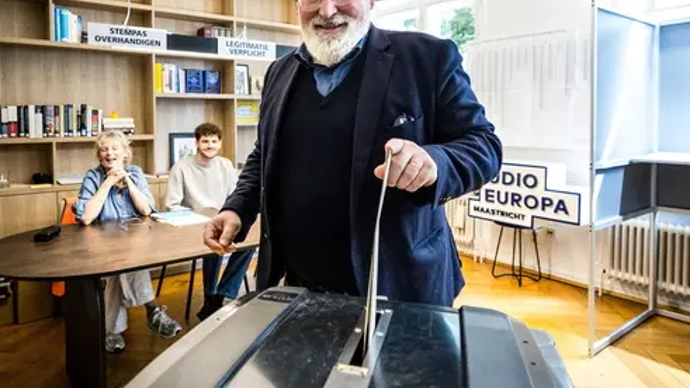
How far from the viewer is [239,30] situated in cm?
501

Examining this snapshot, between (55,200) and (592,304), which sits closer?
(592,304)

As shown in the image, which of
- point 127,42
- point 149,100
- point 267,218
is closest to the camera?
point 267,218

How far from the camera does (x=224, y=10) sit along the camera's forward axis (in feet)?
16.2

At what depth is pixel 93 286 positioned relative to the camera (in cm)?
215

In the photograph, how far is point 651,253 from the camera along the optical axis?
3439 millimetres

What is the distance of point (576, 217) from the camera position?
11.3ft

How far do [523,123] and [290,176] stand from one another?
344 centimetres

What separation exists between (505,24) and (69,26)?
11.2 feet

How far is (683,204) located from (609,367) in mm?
1207

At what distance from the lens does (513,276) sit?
430 centimetres

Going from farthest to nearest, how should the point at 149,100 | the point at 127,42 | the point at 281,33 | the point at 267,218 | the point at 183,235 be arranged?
the point at 281,33
the point at 149,100
the point at 127,42
the point at 183,235
the point at 267,218

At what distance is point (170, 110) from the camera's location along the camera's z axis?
15.5 feet

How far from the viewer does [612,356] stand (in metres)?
2.86

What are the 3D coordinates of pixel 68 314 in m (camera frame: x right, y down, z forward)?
(-1.28, 0.56, 2.46)

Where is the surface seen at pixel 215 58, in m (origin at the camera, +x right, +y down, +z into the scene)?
(-1.15, -1.21, 4.67)

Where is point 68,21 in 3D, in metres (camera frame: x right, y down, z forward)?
(-2.06, -1.28, 3.90)

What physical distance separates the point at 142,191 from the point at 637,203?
9.79 feet

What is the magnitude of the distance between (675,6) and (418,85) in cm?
304

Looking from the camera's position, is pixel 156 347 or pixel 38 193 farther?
pixel 38 193

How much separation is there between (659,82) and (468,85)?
2893mm

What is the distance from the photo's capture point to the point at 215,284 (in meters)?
3.51

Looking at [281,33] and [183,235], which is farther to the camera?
[281,33]
